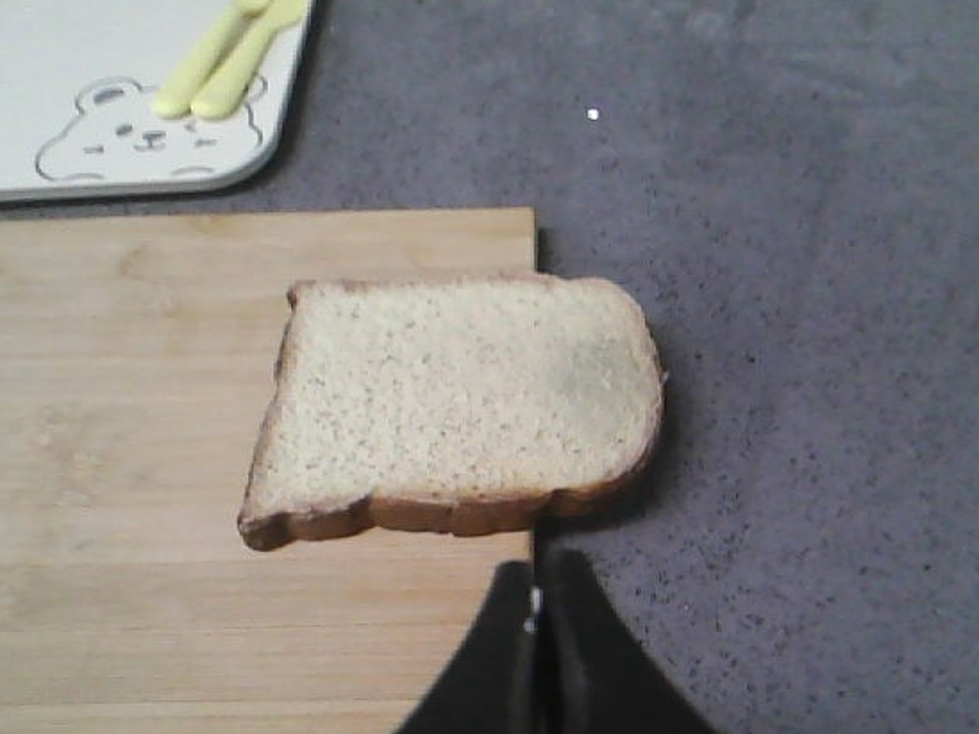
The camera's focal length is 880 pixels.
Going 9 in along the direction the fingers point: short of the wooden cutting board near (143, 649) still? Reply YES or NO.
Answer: NO
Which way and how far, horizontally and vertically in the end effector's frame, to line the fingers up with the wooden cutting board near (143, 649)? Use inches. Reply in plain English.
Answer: The alignment correction needed for the wooden cutting board near (143, 649) in gripper coordinates is 4.8 in to the left and 3.9 in down.
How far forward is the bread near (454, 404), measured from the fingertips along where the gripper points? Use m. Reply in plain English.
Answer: The forward offset of the bread near (454, 404) from the gripper's fingertips along the gripper's pointing direction is 0.182 m.
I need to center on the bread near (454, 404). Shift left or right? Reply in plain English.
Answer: Relative to my fingers, the bread near (454, 404) is on my left.
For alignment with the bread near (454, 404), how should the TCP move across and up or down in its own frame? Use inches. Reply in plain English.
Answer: In gripper coordinates, pointing the fingers straight at the bread near (454, 404) calls for a shift of 1.2 in to the left and 1.7 in down.
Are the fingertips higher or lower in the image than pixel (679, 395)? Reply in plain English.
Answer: The fingertips are lower in the image.
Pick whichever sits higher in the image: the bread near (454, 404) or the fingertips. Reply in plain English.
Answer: In the image, the bread near (454, 404) appears higher than the fingertips.
